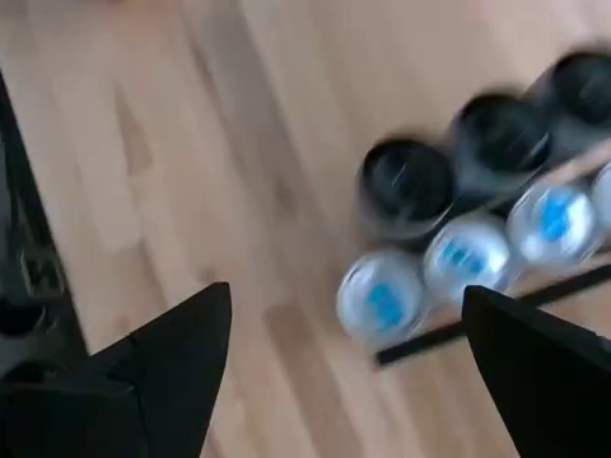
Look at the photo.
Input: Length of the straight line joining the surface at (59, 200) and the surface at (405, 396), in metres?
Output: About 0.422 metres.
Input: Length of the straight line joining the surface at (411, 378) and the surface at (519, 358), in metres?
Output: About 0.348 metres.
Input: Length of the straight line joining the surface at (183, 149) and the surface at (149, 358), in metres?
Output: About 0.417 metres.
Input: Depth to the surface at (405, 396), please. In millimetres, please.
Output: About 399 millimetres.
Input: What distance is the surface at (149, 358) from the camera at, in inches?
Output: About 2.6 inches.
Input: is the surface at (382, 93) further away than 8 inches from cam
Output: Yep.
